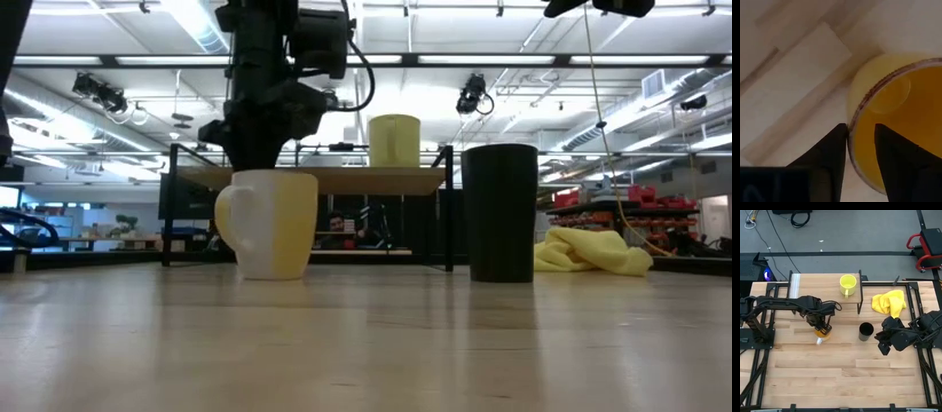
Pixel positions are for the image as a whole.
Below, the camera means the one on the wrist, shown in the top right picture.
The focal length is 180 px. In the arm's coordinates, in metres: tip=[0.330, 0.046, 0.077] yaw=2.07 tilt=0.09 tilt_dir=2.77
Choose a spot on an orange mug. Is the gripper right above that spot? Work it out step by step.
Orange mug: pixel (929, 121)
Going straight down, the gripper lands at: (850, 97)
Gap right in the image ≈ 0.061 m
Gap up in the image ≈ -0.008 m
Image right, in the arm's axes = (cos(yaw), sin(yaw)) = (cos(2.07), sin(2.07)) = (-0.479, 0.878)
Image up, in the arm's axes = (-sin(yaw), cos(yaw)) = (-0.878, -0.479)
Move = gap right × image right + gap up × image up = 0.061 × (-0.479, 0.878) + (-0.008) × (-0.878, -0.479) = (-0.022, 0.057) m
Target = tip + move = (0.330, 0.046) + (-0.022, 0.057) = (0.308, 0.103) m
Distance to move = √((-0.022)² + 0.057²) = 0.061 m
Lined up (within 0.02 m)? 0.061 ≥ 0.02, so no
